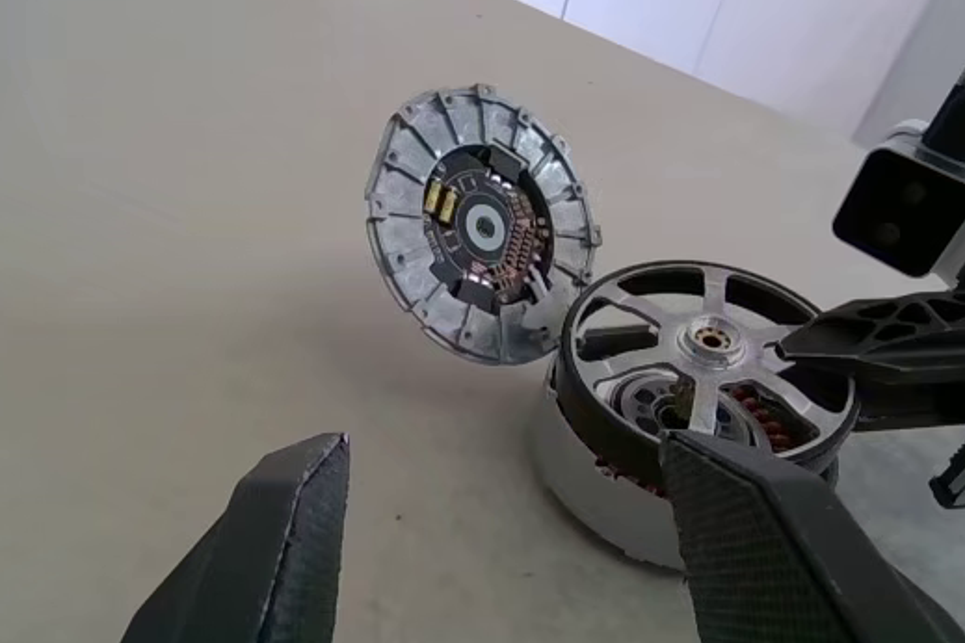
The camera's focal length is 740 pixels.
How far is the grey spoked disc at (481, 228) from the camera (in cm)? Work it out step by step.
Real span ≈ 8.7 cm
Opposite edges: (436, 92), (526, 361)
Span in the image = √((526 − 436)² + (361 − 92)²) = 284 px
Depth = focal length × real span / span in the image = 740 × 8.7 / 284 = 22.7 cm
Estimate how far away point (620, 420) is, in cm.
19.7
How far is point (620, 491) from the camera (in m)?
0.204
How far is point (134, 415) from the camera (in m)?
0.230
